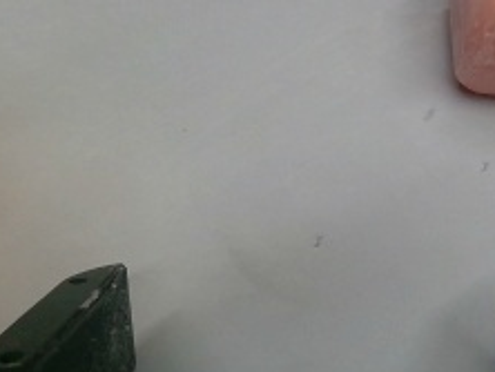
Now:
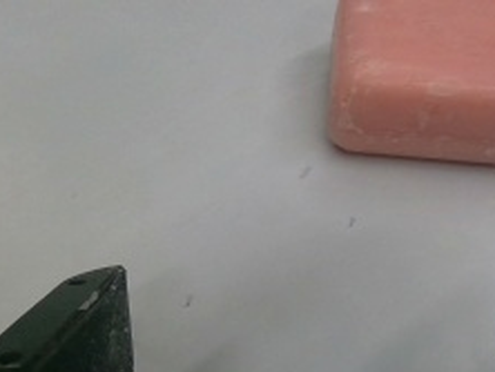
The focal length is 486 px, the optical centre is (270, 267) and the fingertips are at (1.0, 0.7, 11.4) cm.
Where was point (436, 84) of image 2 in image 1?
out of view
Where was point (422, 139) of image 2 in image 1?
out of view
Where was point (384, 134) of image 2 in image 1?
out of view
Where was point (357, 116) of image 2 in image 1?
out of view
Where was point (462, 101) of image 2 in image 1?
out of view
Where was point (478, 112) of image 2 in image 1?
out of view
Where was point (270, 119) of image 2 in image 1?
[388, 59]
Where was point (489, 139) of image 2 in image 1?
out of view
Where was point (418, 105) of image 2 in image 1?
out of view
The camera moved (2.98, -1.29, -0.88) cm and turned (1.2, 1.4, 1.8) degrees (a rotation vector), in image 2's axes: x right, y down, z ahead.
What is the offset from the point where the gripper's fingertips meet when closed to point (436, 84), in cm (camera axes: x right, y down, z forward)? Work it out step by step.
In image 1: out of view, so can't triangulate
Depth ≈ 12.7 cm
Right of the camera = (x - centre x) · depth / focal length = (436 - 270) · 12.7 / 486 = 4.3 cm
Down from the camera = (y - centre y) · depth / focal length = (84 - 267) · 12.7 / 486 = -4.8 cm
From the fingertips = (right, down, depth) - fingertips = (4.3, -4.8, 12.7) - (1.0, 0.7, 11.4) = (3.3, -5.5, 1.3) cm
Is that point where the fingertips would close? no
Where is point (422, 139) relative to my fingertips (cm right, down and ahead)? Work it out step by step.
In image 1: out of view, so can't triangulate
Depth ≈ 13.7 cm
Right of the camera = (x - centre x) · depth / focal length = (422 - 270) · 13.7 / 486 = 4.3 cm
Down from the camera = (y - centre y) · depth / focal length = (139 - 267) · 13.7 / 486 = -3.6 cm
From the fingertips = (right, down, depth) - fingertips = (4.3, -3.6, 13.7) - (1.0, 0.7, 11.4) = (3.3, -4.3, 2.3) cm
Is that point where the fingertips would close? no
